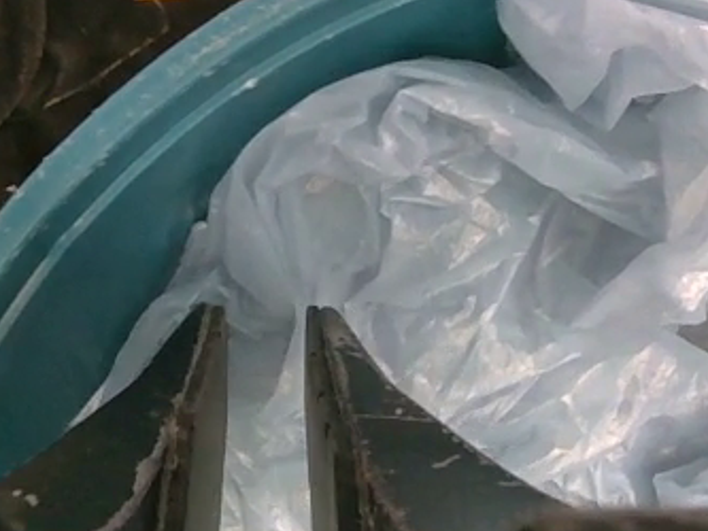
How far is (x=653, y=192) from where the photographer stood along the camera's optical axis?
0.141 m

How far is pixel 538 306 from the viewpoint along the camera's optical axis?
15.7 centimetres

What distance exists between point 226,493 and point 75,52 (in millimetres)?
272

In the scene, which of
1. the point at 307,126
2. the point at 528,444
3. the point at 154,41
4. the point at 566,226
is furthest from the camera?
the point at 154,41

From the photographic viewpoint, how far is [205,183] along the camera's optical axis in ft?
0.437

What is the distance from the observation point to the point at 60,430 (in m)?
0.138

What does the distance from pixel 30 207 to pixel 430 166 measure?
56 mm

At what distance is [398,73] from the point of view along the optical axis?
0.414 ft

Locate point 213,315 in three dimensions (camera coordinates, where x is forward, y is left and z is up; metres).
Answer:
(0.130, 0.020, -0.007)

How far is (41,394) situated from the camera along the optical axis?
131mm

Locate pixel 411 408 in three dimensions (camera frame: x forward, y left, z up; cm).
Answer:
(10.3, -0.6, -1.6)

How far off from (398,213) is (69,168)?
4.9 cm

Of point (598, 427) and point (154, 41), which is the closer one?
point (598, 427)

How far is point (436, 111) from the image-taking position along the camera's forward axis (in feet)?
0.418

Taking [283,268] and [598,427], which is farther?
[598,427]

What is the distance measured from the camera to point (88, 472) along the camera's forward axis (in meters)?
0.082

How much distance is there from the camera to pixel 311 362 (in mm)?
137

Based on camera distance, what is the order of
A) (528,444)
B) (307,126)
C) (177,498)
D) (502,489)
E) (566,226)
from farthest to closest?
(528,444), (566,226), (307,126), (177,498), (502,489)

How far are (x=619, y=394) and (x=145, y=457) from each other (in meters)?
0.105

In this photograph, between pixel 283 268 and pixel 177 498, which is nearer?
pixel 177 498

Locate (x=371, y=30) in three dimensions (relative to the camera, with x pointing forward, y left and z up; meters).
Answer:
(0.126, -0.002, 0.033)

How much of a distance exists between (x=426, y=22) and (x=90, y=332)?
6.6 centimetres

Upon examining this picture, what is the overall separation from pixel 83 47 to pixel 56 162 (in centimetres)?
28.3
